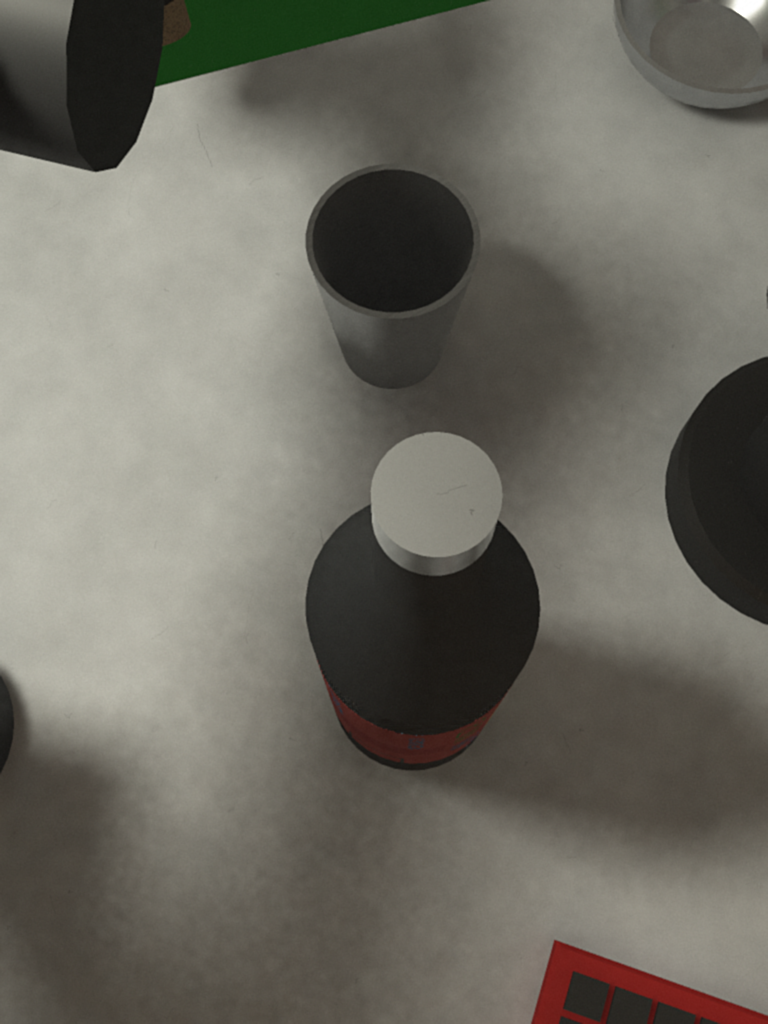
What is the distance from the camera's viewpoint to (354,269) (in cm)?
57.2

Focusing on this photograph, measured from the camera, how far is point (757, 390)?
21.91 inches

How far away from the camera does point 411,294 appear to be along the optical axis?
1.972 feet

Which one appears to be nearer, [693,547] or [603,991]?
[603,991]

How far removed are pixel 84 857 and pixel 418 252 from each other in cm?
32.7

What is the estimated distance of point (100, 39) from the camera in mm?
302

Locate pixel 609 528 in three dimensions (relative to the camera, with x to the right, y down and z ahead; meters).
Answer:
(0.112, 0.008, 0.573)

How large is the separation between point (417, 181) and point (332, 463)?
0.479ft

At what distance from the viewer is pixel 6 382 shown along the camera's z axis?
0.598 m

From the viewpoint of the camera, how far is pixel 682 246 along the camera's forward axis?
24.38 inches

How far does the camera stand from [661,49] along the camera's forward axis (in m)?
0.652

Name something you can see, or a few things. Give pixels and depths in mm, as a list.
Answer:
- cup [392,267]: 583 mm

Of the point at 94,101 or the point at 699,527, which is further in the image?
the point at 699,527

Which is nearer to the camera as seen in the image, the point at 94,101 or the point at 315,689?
the point at 94,101

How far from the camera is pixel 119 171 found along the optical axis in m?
0.635

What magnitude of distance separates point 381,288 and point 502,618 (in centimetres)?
30.0

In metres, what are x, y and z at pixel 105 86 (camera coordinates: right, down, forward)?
(-0.076, -0.116, 0.313)

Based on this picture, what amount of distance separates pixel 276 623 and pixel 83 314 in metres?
0.198
